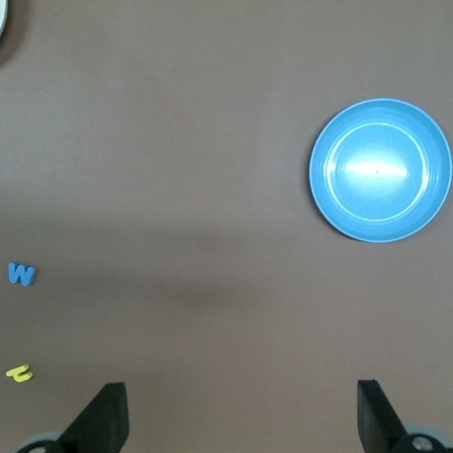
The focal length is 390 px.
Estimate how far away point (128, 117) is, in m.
0.561
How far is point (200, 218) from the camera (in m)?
0.578
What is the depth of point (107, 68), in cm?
55.3
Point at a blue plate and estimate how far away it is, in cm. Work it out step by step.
Pixel: (380, 164)
Opposite edges: (380, 99), (380, 242)
Size in the image = 242 − 99 = 143 px
True size ≈ 19.5 cm
Distance = focal length × true size ÷ size in the image = 390 × 19.5 ÷ 143 = 53.2 cm
